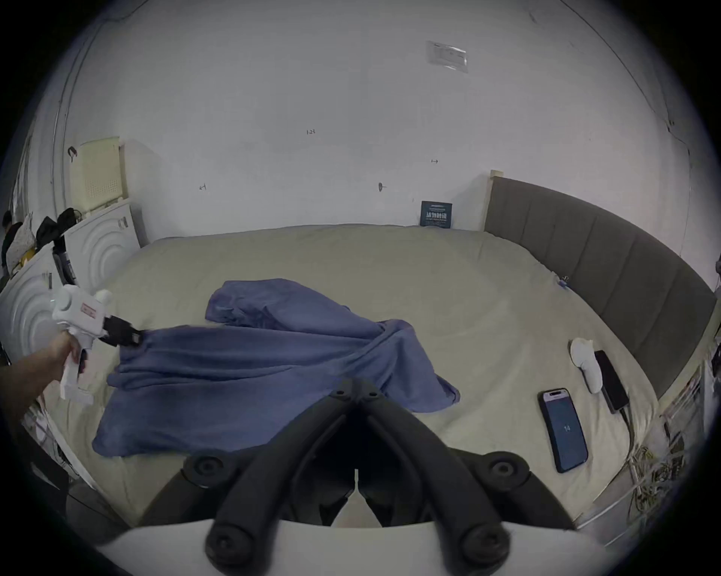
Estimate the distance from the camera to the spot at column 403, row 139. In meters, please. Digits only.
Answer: 0.853
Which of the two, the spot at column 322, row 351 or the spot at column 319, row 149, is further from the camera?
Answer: spot at column 319, row 149
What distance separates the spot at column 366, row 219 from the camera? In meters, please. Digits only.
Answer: 1.063
